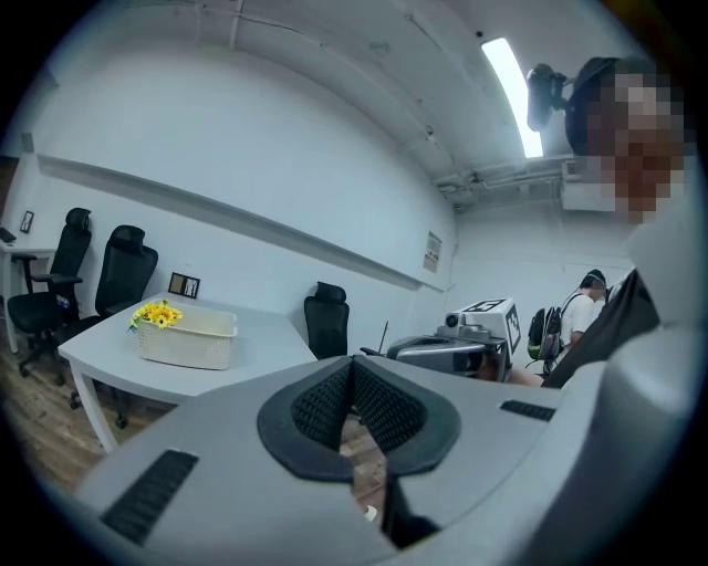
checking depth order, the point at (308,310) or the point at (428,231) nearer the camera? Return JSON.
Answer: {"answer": "point at (308,310)"}
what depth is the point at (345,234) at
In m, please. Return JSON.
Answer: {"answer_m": 1.45}
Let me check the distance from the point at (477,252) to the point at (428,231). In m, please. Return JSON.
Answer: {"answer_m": 0.96}
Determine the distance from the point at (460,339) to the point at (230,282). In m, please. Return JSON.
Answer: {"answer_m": 1.41}
